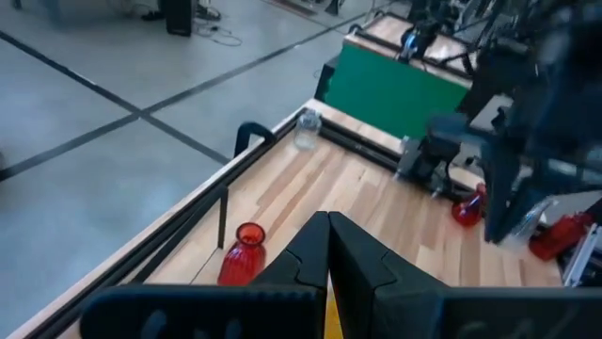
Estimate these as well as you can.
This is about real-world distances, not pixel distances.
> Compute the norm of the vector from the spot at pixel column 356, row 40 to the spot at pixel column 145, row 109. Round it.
About 1.54 m.
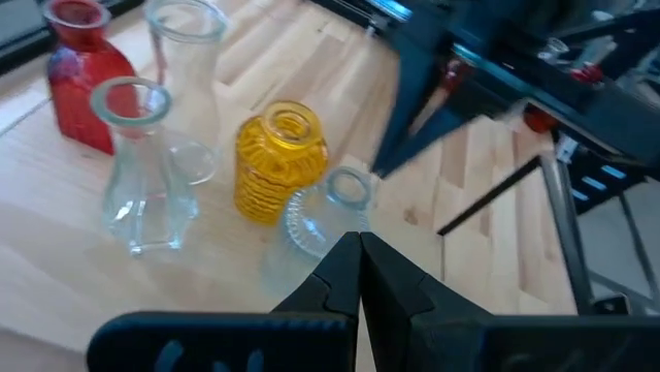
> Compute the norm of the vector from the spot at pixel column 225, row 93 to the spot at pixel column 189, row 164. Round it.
About 0.17 m.
